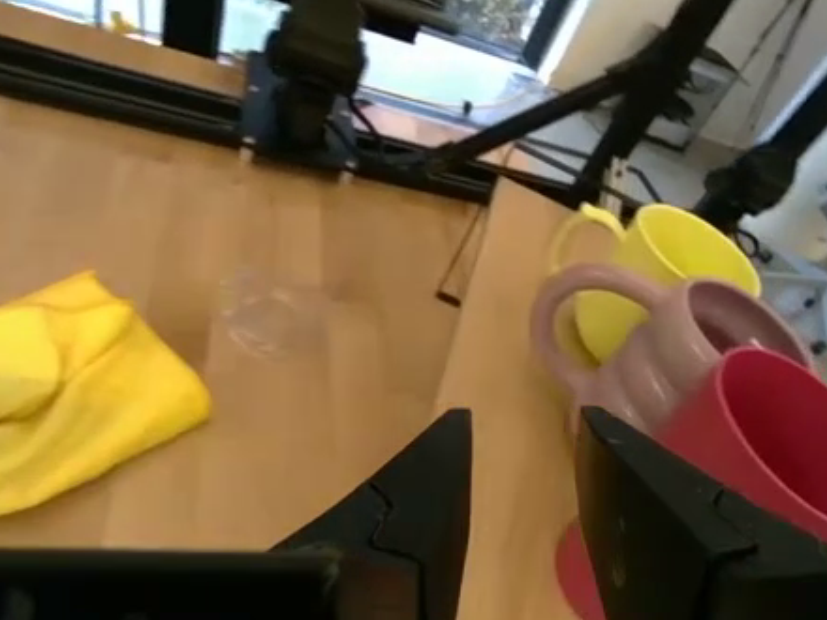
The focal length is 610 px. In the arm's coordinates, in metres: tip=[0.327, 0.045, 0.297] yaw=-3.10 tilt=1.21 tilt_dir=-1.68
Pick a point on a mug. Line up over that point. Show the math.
Mug: at (679, 322)
Going straight down, the gripper lands: below the picture
Error right in the picture ≈ 0.117 m
Error up in the picture ≈ 0.139 m
Picture right, in the arm's axes = (cos(yaw), sin(yaw)) = (cos(-3.10), sin(-3.10)) = (-0.999, -0.042)
Picture up, in the arm's axes = (-sin(yaw), cos(yaw)) = (0.042, -0.999)
Move = error right × picture right + error up × picture up = 0.117 × (-0.999, -0.042) + 0.139 × (0.042, -0.999) = (-0.111, -0.144) m
Target = tip + move = (0.327, 0.045) + (-0.111, -0.144) = (0.216, -0.099) m
Distance to move = √((-0.111)² + (-0.144)²) = 0.182 m
Lined up before the move (within 0.02 m)? 0.182 ≥ 0.02, so no
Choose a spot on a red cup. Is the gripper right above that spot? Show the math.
Red cup: at (764, 429)
Going straight down, the gripper lands: below the picture
Error right in the picture ≈ 0.142 m
Error up in the picture ≈ 0.085 m
Picture right, in the arm's axes = (cos(yaw), sin(yaw)) = (cos(-3.10), sin(-3.10)) = (-0.999, -0.042)
Picture up, in the arm's axes = (-sin(yaw), cos(yaw)) = (0.042, -0.999)
Move = error right × picture right + error up × picture up = 0.142 × (-0.999, -0.042) + 0.085 × (0.042, -0.999) = (-0.138, -0.091) m
Target = tip + move = (0.327, 0.045) + (-0.138, -0.091) = (0.189, -0.046) m
Distance to move = √((-0.138)² + (-0.091)²) = 0.165 m
Lined up (within 0.02 m)? 0.165 ≥ 0.02, so no
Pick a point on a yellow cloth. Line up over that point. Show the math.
Yellow cloth: at (29, 391)
Going straight down, the gripper lands: below the picture
Error right in the picture ≈ -0.186 m
Error up in the picture ≈ 0.172 m
Picture right, in the arm's axes = (cos(yaw), sin(yaw)) = (cos(-3.10), sin(-3.10)) = (-0.999, -0.042)
Picture up, in the arm's axes = (-sin(yaw), cos(yaw)) = (0.042, -0.999)
Move = error right × picture right + error up × picture up = -0.186 × (-0.999, -0.042) + 0.172 × (0.042, -0.999) = (0.193, -0.164) m
Target = tip + move = (0.327, 0.045) + (0.193, -0.164) = (0.520, -0.119) m
Distance to move = √(0.193² + (-0.164)²) = 0.253 m
Lined up before the move (within 0.02 m)? 0.253 ≥ 0.02, so no
